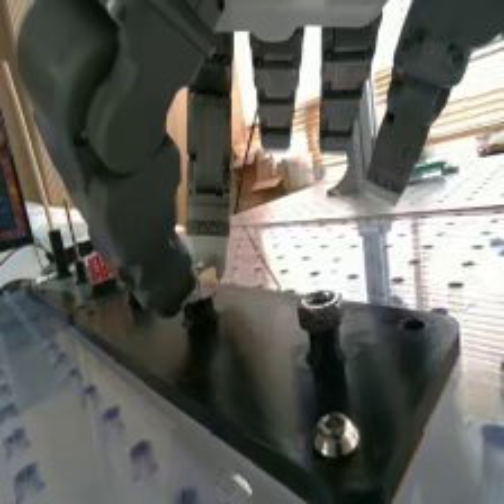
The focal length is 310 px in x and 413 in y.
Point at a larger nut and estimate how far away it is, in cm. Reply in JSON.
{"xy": [318, 311], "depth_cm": 8.6}
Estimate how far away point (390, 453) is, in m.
0.060
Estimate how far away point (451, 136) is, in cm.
228.2
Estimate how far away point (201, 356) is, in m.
0.110
